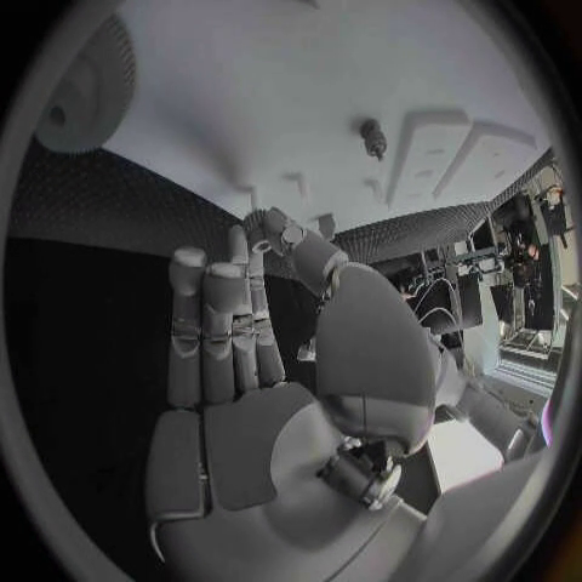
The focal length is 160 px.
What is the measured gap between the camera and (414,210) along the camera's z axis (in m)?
0.181

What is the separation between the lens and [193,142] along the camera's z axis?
2.84 inches

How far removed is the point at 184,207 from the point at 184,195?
0.67 inches

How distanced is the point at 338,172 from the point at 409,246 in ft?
1.372

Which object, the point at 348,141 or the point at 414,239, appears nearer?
the point at 348,141

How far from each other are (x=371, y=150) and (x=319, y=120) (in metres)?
0.035

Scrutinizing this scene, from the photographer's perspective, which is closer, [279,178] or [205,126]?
[205,126]

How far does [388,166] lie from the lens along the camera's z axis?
108mm

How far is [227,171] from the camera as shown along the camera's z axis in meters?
0.102

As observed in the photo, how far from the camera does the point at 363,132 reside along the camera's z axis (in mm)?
79

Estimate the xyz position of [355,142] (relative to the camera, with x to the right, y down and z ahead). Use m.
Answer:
(0.048, -0.081, 0.089)

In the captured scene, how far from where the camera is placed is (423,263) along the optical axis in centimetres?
84.3

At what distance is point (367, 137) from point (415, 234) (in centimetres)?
33.3

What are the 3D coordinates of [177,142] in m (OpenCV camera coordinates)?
(-0.063, -0.069, 0.068)

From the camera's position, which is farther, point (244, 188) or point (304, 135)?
point (244, 188)

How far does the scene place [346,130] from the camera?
3.16 inches

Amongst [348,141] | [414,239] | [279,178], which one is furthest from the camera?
[414,239]

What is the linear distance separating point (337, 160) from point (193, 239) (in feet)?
0.601

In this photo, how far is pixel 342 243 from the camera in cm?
30.6

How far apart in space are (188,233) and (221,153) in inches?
4.65

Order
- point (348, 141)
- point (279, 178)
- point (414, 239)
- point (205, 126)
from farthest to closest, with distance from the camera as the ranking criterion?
point (414, 239)
point (279, 178)
point (348, 141)
point (205, 126)

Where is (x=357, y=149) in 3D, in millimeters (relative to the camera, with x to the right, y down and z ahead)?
(51, -81, 95)

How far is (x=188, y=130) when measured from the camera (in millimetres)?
64
